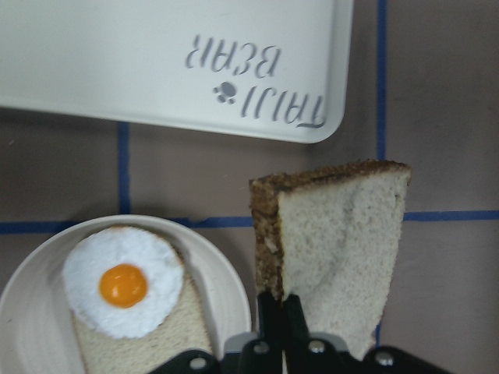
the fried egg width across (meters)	0.09
